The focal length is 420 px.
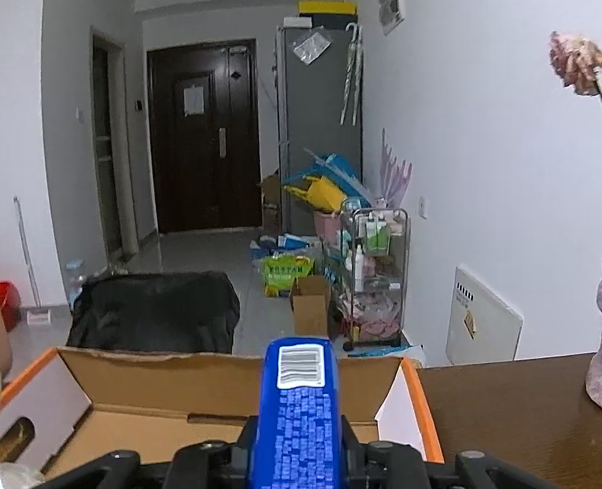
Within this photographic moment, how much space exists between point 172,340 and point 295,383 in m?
1.042

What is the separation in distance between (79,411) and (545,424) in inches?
17.85

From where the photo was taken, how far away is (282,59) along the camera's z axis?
265.5 centimetres

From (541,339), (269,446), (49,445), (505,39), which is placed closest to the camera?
(269,446)

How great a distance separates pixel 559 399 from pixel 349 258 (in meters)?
1.702

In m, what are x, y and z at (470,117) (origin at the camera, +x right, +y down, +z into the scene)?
(0.523, -0.418, 1.208)

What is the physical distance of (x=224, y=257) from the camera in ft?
12.073

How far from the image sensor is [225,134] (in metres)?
4.477

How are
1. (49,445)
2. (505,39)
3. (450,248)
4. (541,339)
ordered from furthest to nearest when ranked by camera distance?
1. (450,248)
2. (505,39)
3. (541,339)
4. (49,445)

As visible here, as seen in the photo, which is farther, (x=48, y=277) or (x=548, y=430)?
(x=48, y=277)

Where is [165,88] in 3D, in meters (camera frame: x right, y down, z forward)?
(-1.456, -1.780, 4.270)

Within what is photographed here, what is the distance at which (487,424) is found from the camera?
334mm

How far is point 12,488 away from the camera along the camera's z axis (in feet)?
0.605

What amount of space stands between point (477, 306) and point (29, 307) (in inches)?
106.98

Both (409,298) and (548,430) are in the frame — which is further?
(409,298)

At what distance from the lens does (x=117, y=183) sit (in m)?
3.696

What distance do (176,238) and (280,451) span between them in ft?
15.064

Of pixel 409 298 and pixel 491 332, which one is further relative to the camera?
pixel 409 298

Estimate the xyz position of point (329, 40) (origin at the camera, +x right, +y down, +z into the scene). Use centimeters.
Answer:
(19.2, -140.8, 263.5)

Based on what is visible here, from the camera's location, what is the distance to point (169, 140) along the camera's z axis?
173.91 inches

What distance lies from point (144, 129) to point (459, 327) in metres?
4.020

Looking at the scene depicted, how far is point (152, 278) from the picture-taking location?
3.735 feet

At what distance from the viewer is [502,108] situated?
100.7cm
